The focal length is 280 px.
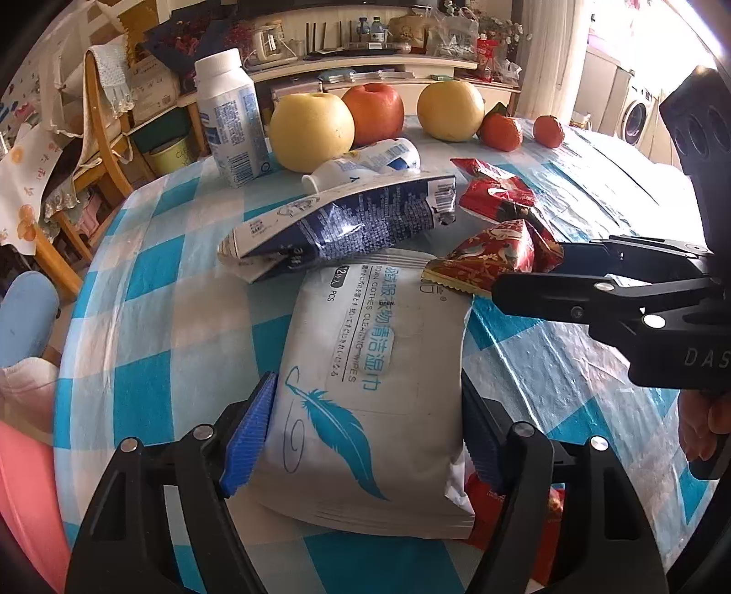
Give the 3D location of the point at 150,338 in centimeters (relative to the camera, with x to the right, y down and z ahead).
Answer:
(-14.1, 2.3, 14.2)

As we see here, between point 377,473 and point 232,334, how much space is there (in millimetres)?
107

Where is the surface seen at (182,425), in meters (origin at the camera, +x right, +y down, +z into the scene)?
(-0.096, 0.064, 0.113)

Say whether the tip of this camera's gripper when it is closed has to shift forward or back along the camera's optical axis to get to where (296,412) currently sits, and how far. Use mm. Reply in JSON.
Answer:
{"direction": "back", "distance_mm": 32}

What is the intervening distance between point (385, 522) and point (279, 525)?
0.05 m

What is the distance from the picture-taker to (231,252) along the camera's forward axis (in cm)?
13.6

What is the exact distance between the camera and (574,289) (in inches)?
3.20

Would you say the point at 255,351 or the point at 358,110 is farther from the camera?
the point at 358,110

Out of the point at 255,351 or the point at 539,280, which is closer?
the point at 539,280

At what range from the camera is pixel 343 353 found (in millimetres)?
113

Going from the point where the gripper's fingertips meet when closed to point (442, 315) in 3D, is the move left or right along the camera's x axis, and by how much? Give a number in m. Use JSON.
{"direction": "right", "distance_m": 0.034}

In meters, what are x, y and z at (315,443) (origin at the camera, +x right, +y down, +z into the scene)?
(-0.019, 0.051, 0.092)

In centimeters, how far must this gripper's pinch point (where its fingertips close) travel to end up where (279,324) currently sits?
5.6

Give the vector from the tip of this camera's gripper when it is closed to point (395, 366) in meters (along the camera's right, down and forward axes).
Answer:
(0.011, -0.009, -0.022)

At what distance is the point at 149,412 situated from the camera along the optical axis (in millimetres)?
115

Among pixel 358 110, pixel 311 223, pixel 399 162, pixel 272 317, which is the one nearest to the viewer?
pixel 311 223

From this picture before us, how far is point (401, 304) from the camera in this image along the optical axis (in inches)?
5.01

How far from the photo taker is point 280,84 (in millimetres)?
911

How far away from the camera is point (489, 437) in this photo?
0.07 meters

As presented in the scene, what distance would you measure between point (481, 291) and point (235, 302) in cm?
13.7

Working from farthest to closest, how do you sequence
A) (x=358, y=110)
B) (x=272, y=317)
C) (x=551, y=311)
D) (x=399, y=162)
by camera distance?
(x=358, y=110) → (x=399, y=162) → (x=272, y=317) → (x=551, y=311)

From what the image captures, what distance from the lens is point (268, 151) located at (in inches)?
10.11

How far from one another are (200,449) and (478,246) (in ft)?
0.45

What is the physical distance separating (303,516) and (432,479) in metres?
0.06

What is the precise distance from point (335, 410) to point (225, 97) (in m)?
0.24

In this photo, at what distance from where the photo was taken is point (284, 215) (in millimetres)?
137

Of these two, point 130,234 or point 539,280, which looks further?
point 130,234
